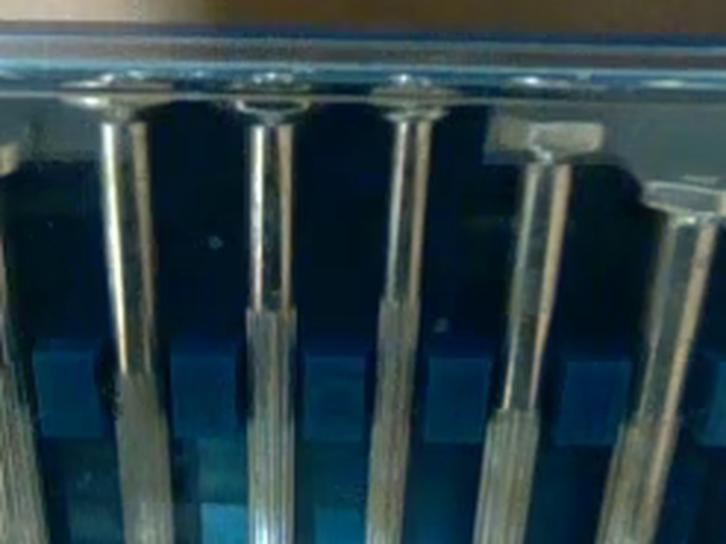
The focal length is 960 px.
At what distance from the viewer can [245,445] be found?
6.4cm

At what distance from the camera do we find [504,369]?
64 mm

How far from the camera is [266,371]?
0.063 m

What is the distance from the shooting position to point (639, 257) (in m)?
0.063

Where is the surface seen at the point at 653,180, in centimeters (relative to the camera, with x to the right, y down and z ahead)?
(1.8, -0.5, 6.1)

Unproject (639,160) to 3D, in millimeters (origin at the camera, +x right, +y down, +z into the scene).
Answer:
(17, -7, 61)

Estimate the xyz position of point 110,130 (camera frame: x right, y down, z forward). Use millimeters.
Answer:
(-15, -8, 58)

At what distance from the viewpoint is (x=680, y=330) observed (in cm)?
6.4

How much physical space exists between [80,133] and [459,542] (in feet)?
0.125

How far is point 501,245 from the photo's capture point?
2.44 inches

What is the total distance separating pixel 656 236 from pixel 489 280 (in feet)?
0.035

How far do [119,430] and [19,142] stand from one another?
0.020m

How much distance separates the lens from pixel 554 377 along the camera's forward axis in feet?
0.210

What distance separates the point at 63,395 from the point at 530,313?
0.031 meters

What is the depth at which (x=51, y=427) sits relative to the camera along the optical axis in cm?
6.3

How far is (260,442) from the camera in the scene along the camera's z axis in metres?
0.064

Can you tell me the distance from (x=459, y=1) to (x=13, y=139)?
66mm

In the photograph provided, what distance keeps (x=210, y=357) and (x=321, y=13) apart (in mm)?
61
